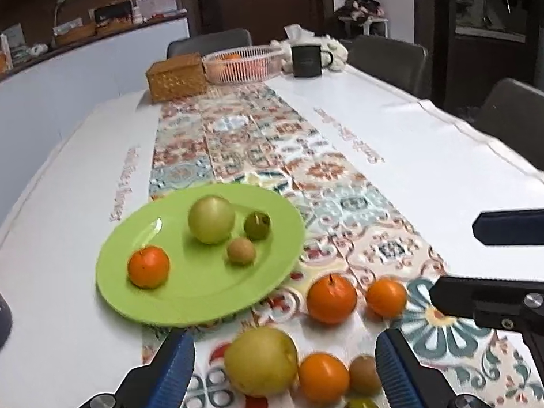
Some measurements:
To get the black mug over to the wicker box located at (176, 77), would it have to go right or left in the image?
left
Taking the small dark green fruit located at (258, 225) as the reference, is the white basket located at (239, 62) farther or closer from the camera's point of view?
farther
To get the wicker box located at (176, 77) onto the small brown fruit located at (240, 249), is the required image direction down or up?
down
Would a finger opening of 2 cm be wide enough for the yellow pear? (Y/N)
N
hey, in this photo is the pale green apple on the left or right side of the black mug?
left
